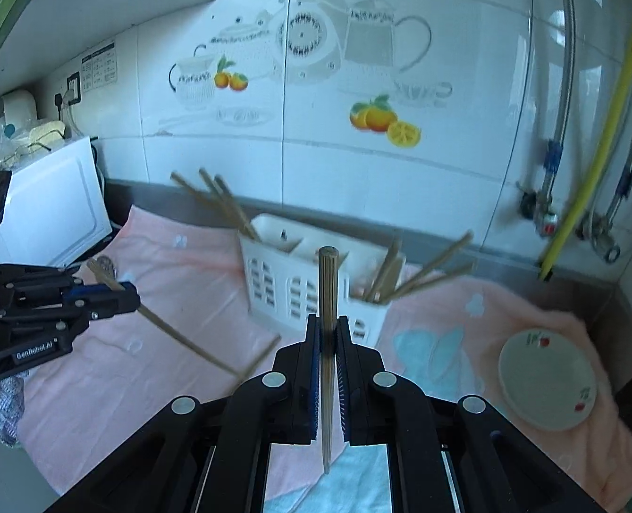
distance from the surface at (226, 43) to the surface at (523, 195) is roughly 50.2 centimeters
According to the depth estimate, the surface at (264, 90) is 37.6 centimeters from the camera.
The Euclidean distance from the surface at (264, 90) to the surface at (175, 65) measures 19.2 centimeters.
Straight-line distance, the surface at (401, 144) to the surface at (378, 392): 36.0 centimeters.
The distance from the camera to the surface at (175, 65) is 38.4 centimeters.
